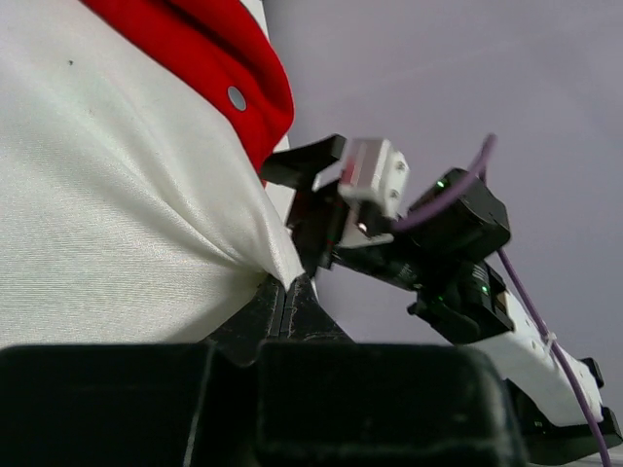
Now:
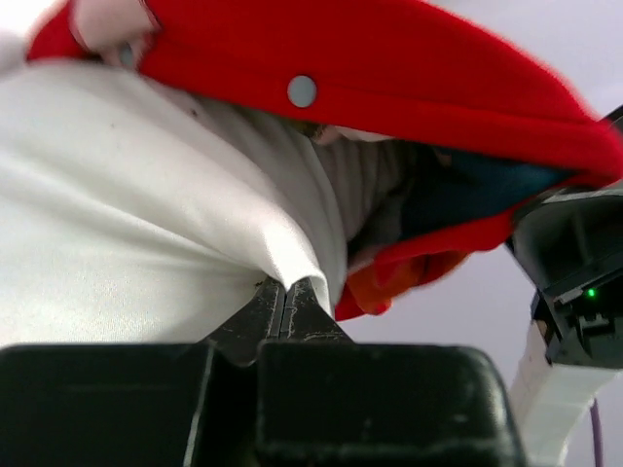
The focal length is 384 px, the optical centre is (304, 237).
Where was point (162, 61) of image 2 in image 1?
out of view
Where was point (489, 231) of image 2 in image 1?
moved
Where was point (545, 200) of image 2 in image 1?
moved
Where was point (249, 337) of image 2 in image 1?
on the gripper
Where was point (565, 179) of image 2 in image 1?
moved
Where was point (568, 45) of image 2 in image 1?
out of view
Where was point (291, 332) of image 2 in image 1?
on the gripper
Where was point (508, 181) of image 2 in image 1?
moved
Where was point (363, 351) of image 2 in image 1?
on the gripper
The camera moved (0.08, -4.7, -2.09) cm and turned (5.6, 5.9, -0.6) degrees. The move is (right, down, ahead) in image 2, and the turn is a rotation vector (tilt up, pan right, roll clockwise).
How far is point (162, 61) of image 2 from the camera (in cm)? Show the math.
In image 1: out of view, so can't triangulate
Depth by eye ≈ 17.5 cm
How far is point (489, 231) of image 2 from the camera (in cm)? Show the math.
In image 1: it moved, so can't triangulate
Depth by eye ≈ 16.0 cm
